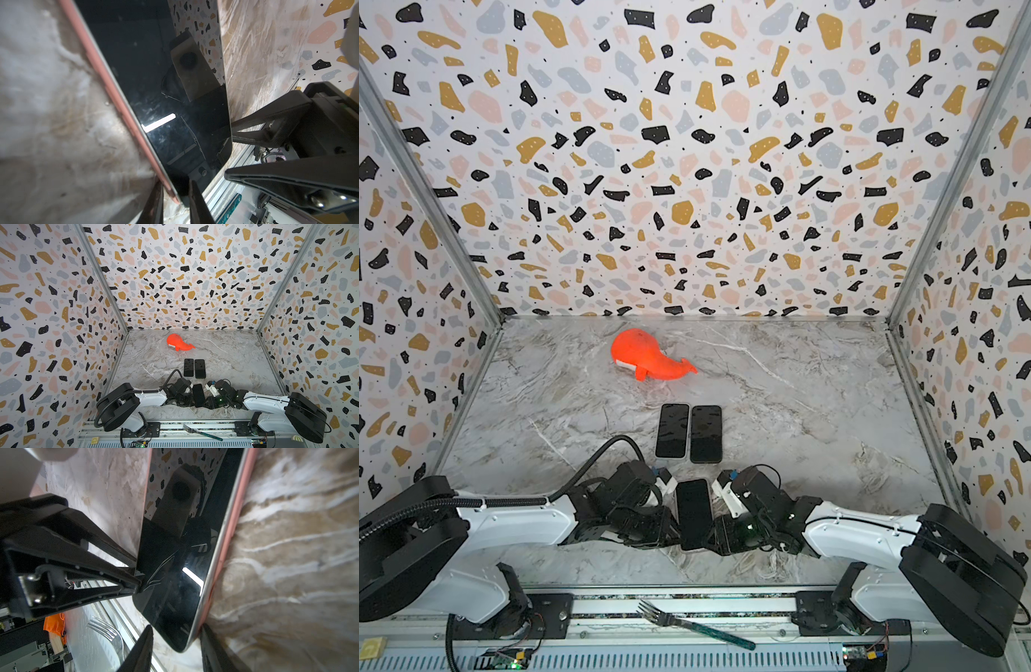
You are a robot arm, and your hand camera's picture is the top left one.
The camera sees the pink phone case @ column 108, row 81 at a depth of 5.2 cm.
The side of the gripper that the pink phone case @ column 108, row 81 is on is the left.
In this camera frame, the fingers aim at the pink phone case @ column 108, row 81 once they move up.
